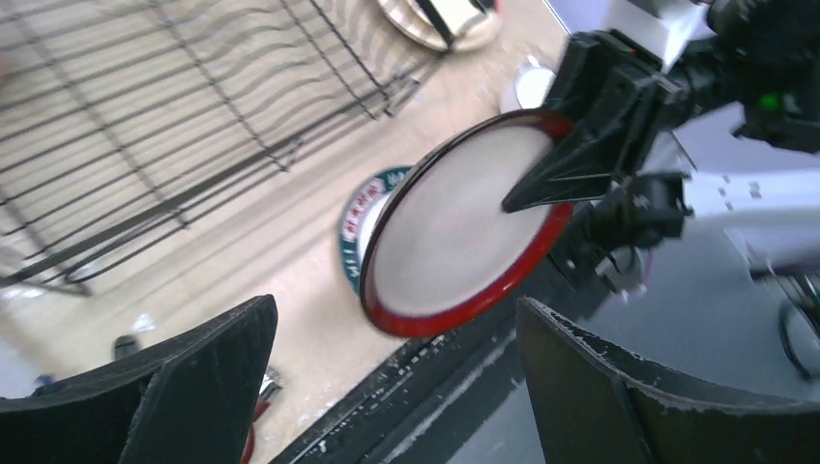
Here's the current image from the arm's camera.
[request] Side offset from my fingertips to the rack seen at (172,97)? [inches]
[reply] 10.3 left
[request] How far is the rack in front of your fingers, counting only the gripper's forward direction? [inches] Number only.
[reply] 13.3
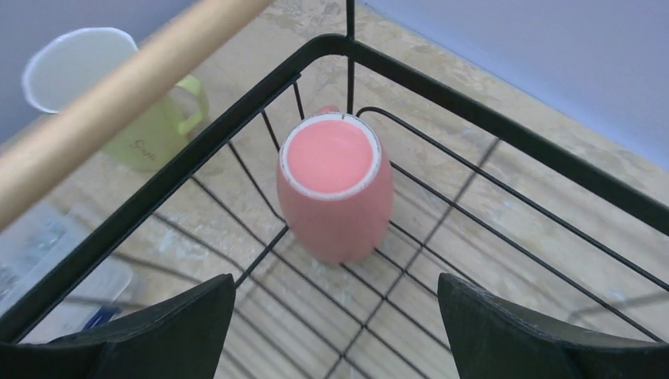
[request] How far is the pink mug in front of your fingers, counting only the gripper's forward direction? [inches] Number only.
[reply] 2.1
